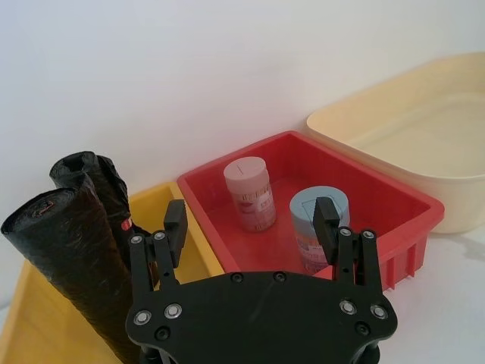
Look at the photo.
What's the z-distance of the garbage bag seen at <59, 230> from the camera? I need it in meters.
0.186 m
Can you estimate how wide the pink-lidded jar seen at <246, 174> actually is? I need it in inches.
1.8 in
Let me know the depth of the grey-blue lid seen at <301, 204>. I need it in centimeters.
26.6 cm
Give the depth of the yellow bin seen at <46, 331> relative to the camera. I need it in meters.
0.280 m
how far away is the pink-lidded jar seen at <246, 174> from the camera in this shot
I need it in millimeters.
334 mm
